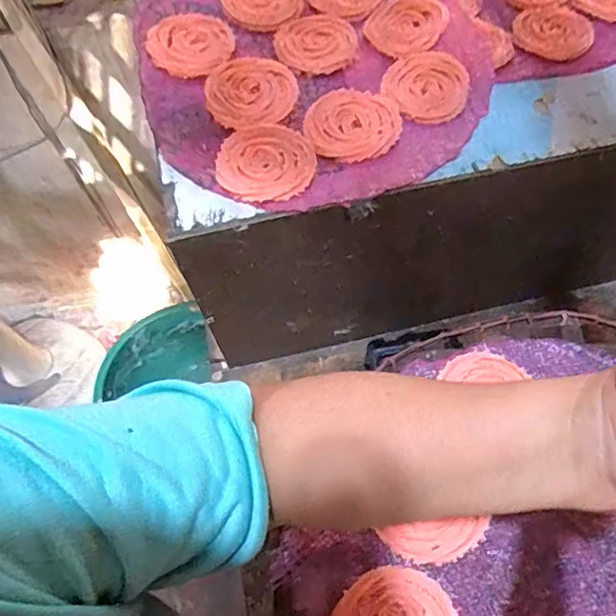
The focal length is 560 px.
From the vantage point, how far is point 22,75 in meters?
1.111

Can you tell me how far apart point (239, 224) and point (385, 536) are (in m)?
0.276

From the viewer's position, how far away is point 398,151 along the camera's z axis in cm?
50.8

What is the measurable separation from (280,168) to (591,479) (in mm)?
374

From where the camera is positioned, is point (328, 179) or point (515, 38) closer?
point (328, 179)

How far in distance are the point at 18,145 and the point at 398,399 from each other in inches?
45.77

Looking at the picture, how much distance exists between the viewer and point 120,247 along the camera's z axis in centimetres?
151.5

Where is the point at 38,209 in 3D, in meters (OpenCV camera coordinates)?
(-0.608, -0.216, 1.377)

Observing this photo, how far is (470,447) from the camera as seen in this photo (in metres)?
0.232

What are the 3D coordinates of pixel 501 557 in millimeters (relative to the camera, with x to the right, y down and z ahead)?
(129, 166, 345)

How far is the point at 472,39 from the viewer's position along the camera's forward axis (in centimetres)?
56.7

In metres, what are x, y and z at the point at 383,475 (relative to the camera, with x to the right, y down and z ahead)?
(0.036, 0.079, 0.253)

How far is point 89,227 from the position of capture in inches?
57.14

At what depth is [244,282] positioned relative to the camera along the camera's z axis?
0.551 meters

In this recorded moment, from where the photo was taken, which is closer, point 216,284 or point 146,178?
point 216,284

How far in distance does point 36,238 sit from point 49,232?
36 mm

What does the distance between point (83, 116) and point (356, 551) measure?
3.434 ft

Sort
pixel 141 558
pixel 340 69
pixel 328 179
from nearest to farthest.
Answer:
pixel 141 558 → pixel 328 179 → pixel 340 69

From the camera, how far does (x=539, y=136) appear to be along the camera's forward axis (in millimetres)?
506

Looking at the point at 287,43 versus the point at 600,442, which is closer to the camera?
the point at 600,442

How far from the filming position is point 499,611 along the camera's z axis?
32.7 centimetres

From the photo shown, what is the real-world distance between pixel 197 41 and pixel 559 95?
0.355 meters

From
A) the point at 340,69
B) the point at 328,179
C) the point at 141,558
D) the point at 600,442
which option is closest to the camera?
the point at 600,442
